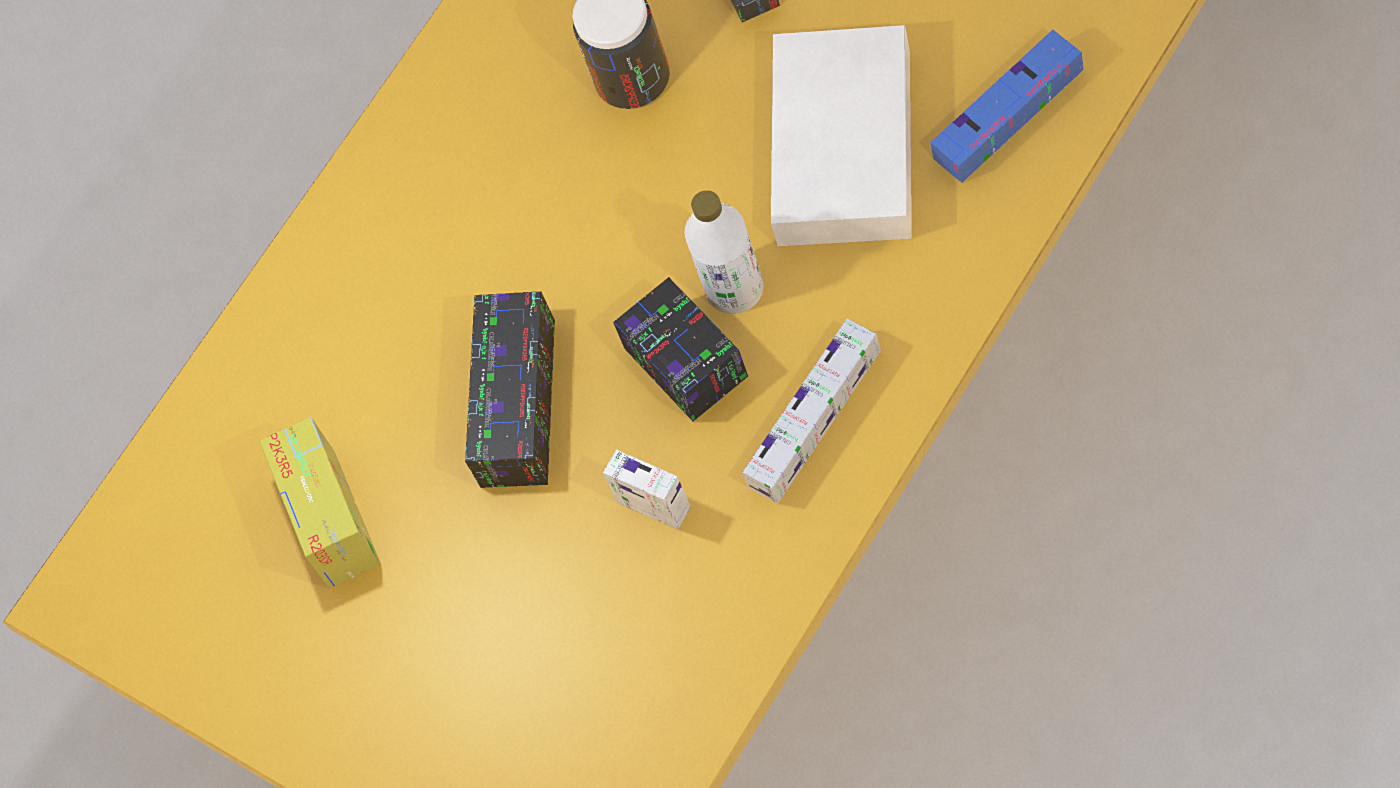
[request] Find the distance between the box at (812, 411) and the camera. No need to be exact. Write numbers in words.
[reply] Three hundred sixteen centimetres.
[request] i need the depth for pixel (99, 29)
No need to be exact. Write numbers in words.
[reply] Four hundred thirty-one centimetres.
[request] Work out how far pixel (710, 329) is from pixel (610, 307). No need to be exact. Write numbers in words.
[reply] Fifteen centimetres.
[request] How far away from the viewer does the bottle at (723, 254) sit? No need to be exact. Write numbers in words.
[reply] Three hundred fourteen centimetres.
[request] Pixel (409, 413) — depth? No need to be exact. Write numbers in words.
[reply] Three hundred twenty-eight centimetres.
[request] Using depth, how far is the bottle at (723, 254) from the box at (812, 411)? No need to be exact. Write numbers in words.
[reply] Nineteen centimetres.
